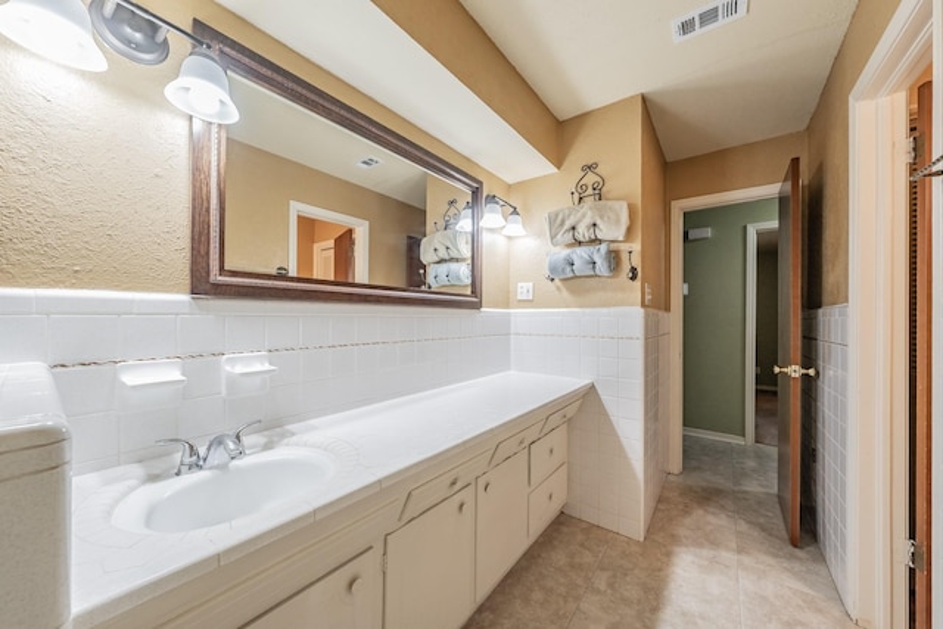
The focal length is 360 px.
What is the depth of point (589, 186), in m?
2.145
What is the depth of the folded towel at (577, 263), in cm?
205.3
